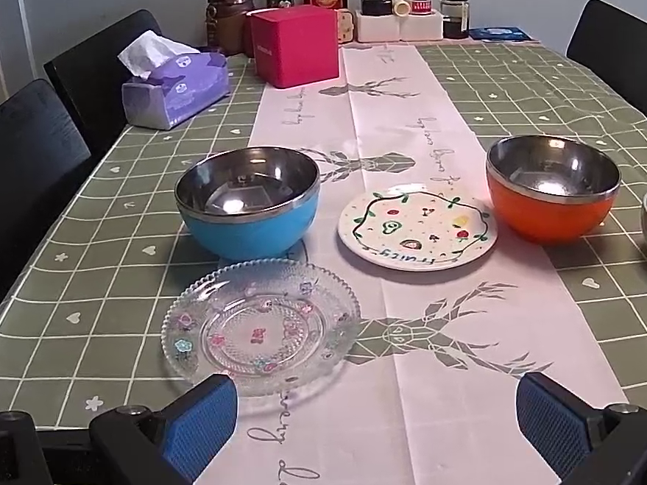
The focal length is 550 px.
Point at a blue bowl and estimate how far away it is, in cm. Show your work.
Position in the image: (264, 213)
Edge pixels: (180, 211), (318, 196)
Size in the image = √((318 − 180)² + (211 − 196)²) = 139 px
Actual size ≈ 11.6 cm
Distance from the camera = focal length × actual size / size in the image = 550 × 11.6 / 139 = 45.9 cm
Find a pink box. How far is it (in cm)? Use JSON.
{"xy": [297, 47], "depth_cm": 86.7}
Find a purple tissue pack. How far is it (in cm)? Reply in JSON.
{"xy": [187, 84], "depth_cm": 76.9}
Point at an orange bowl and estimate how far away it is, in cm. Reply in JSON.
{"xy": [563, 180], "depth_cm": 52.2}
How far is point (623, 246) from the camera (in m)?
0.499
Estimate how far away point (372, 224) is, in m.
0.533
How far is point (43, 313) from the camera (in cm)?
42.6
